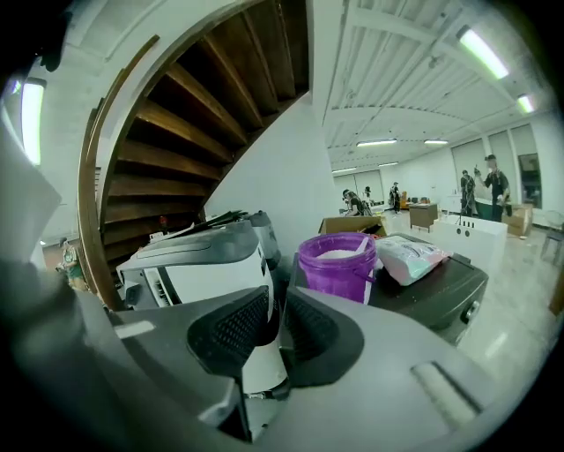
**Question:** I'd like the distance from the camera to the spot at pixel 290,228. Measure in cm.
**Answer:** Approximately 164.8 cm.

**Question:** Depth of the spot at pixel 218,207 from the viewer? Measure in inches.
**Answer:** It's roughly 66.4 in from the lens.

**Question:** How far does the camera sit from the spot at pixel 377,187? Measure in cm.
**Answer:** 404.6 cm or so.

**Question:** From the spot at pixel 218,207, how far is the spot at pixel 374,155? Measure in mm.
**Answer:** About 4605 mm apart.

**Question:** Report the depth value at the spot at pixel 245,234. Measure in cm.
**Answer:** Somewhere near 52.7 cm.

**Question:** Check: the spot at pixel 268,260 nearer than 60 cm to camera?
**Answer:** No.

